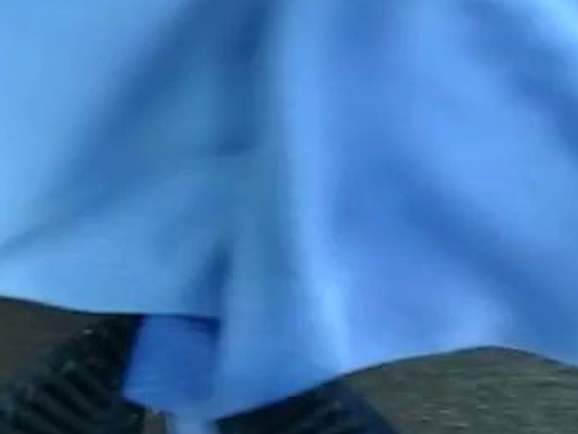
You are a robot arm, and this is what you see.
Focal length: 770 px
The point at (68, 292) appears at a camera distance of 12 centimetres.
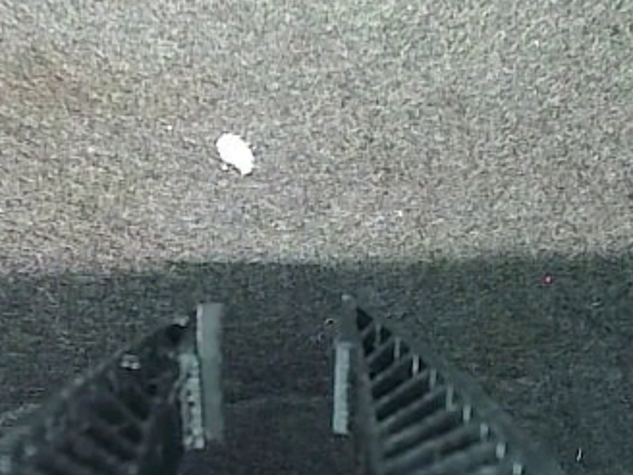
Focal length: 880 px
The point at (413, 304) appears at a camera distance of 22 centimetres.
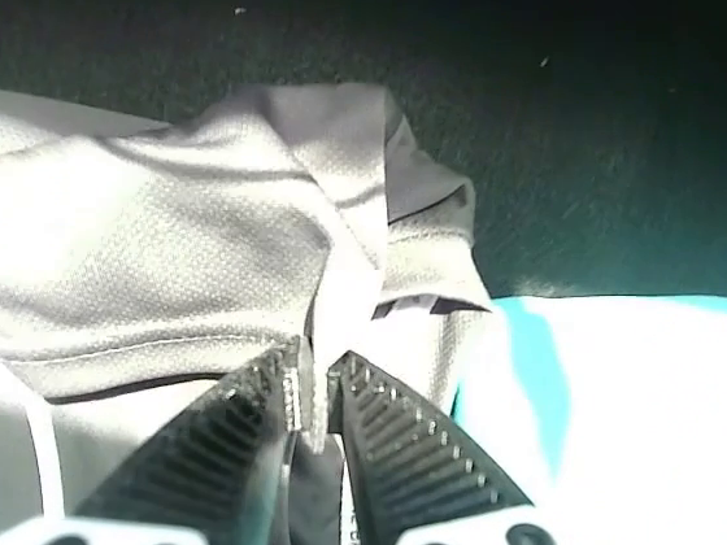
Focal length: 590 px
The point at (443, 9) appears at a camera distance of 18 centimetres.
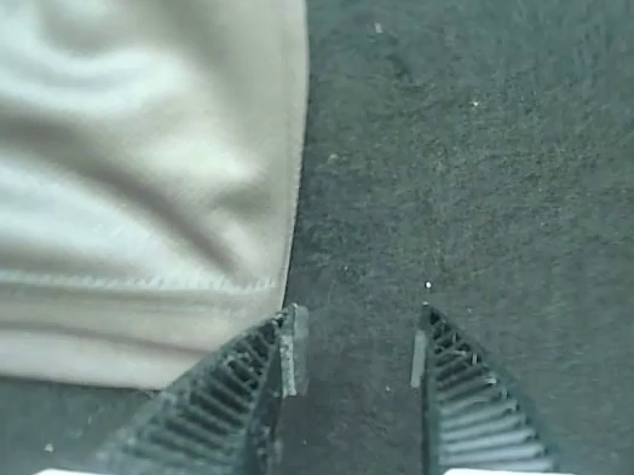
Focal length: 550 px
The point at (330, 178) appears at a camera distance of 14 centimetres.
